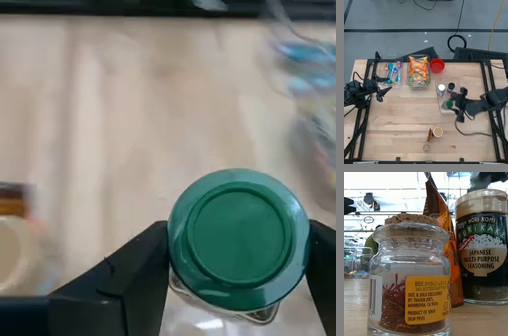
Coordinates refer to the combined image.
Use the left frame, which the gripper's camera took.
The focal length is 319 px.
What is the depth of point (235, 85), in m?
0.51
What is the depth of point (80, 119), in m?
0.43
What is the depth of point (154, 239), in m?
0.09
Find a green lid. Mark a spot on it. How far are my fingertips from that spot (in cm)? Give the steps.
Where the fingertips would meet: pixel (233, 233), depth ≈ 10.9 cm
Green lid: pixel (239, 233), depth ≈ 9.4 cm
Ahead = object depth − fingertip depth = 9.4 − 10.9 = -1.5 cm
Right of the fingertips ≈ 0.0 cm
Down from the fingertips ≈ -0.2 cm
Straight-line distance = √(ahead² + right² + down²) = √((-1.5)² + 0.0² + (-0.2)²) = 1.5 cm
